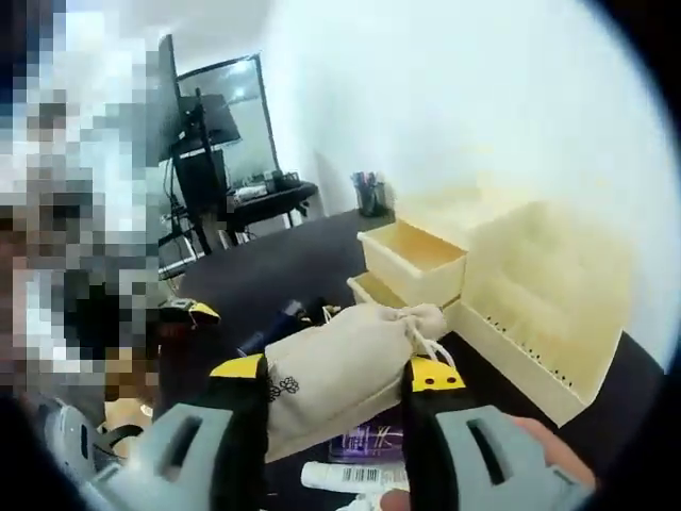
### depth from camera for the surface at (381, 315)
About 11.3 cm

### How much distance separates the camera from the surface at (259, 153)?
About 227.0 cm

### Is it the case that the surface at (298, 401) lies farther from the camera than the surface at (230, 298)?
No

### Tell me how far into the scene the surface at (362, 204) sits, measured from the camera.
About 71.3 cm

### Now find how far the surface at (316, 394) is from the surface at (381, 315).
About 5.2 cm

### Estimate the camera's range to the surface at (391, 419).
About 17.9 cm

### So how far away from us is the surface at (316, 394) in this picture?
About 8.5 cm

